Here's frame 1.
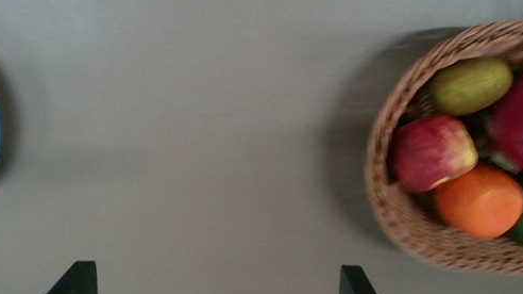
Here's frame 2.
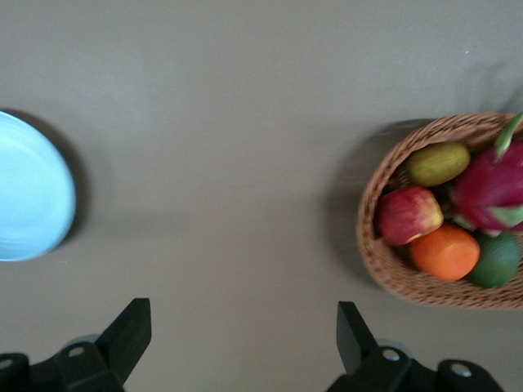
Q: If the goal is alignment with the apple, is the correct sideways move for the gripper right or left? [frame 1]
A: right
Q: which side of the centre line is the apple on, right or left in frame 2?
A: right
